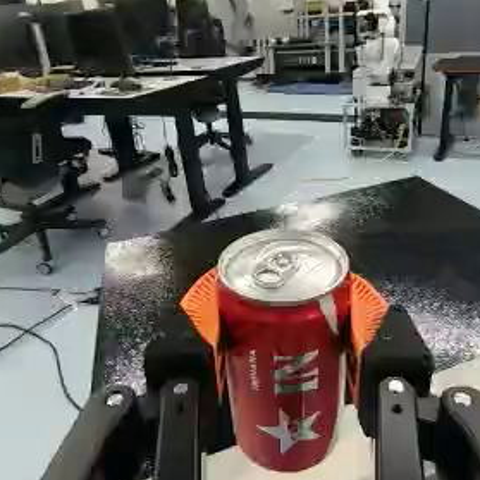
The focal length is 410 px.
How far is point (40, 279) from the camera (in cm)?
195.7
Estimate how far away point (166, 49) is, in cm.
233.6
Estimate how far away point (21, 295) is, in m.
1.852
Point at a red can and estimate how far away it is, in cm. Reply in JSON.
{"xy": [284, 384], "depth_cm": 17.3}
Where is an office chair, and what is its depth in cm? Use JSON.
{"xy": [4, 147], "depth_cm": 175.5}
